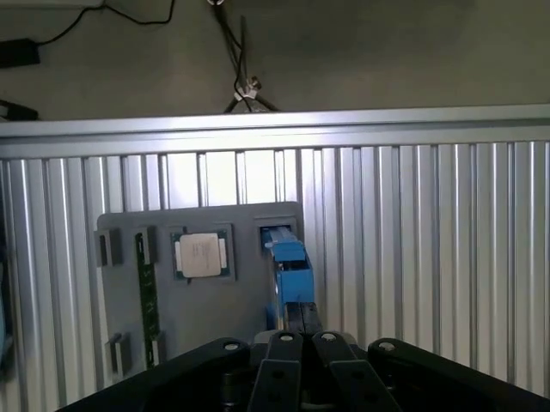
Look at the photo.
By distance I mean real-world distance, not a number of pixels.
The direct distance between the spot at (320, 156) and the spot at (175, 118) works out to 15.2 centimetres.
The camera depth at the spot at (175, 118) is 34.0 centimetres.
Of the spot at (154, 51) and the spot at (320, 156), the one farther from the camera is the spot at (154, 51).
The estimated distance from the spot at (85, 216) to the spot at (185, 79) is 92.9 centimetres.
